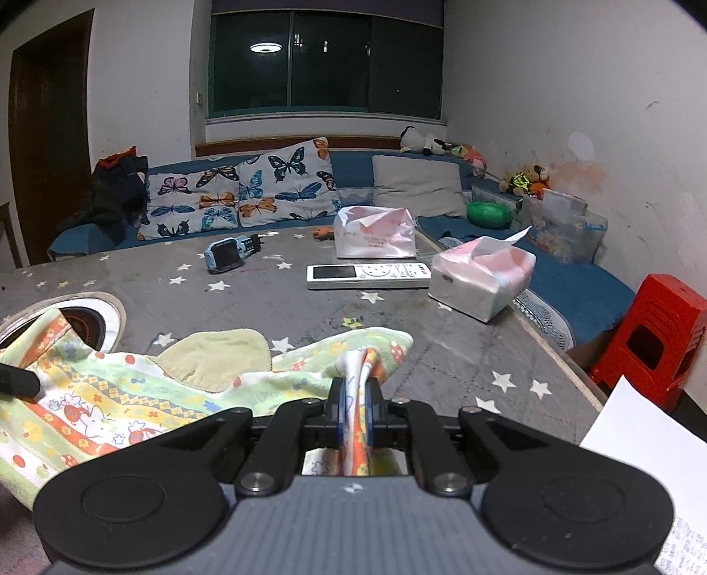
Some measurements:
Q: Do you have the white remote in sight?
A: yes
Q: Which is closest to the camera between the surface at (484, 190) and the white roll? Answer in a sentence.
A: This image doesn't seem to have a white roll in it.
